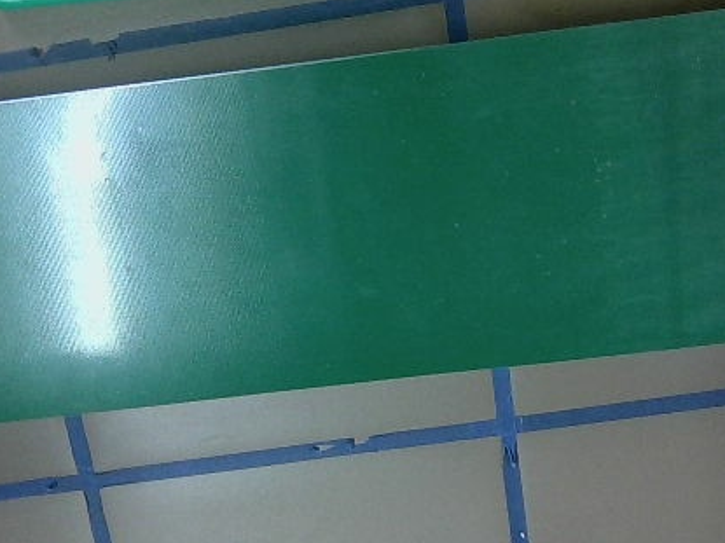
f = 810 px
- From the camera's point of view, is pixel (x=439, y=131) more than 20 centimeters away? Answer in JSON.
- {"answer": true}
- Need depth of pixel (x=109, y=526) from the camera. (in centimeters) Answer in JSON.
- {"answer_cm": 48.8}
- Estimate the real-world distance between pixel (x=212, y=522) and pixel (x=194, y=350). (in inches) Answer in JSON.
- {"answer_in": 5.9}
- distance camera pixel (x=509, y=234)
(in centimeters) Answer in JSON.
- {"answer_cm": 36.4}
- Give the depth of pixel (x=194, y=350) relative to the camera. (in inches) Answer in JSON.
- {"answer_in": 15.1}
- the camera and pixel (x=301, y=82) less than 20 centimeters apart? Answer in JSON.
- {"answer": false}
